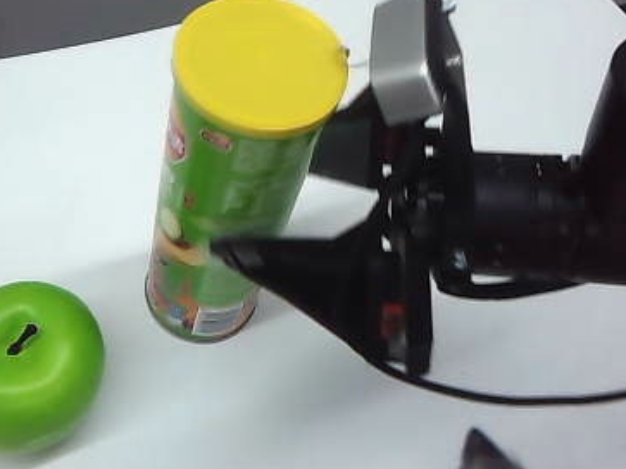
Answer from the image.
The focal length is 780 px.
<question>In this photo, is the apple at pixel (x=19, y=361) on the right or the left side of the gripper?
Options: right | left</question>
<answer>left</answer>
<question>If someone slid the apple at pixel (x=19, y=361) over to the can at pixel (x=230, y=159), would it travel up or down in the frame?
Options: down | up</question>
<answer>up</answer>
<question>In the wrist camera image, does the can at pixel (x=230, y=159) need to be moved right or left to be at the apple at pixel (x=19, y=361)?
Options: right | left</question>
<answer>left</answer>
